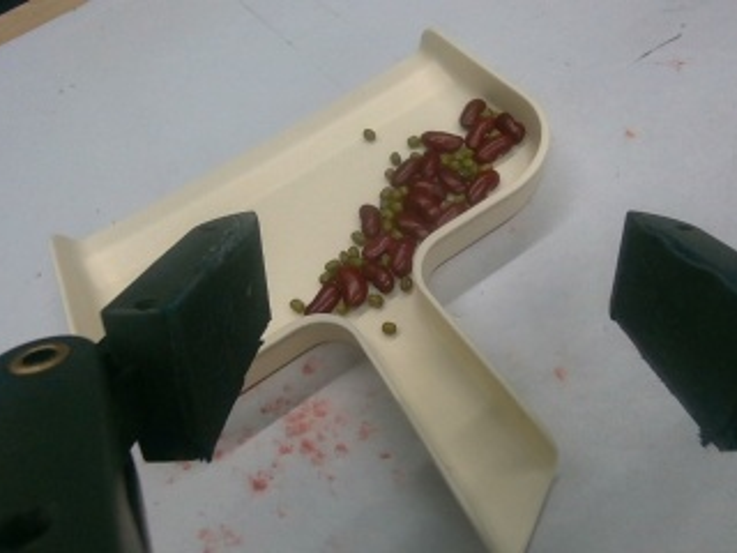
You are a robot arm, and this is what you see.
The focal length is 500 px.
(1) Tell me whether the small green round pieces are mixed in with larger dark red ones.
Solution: Yes, they're mixed together
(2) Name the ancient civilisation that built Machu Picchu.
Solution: the Inca
(3) Is distance camera to point 717,261 smaller than 20 centimetres? (Y/N)
Solution: Y
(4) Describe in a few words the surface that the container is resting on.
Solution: a whitish surface with reddish marks
(5) farther from camera: point 305,427 than point 586,102? (Y/N)
Solution: N
(6) Can you tell me which is farther away, the cream dustpan at pixel 272,217 or point 604,261?
Solution: The cream dustpan at pixel 272,217
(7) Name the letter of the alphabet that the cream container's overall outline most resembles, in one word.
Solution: T
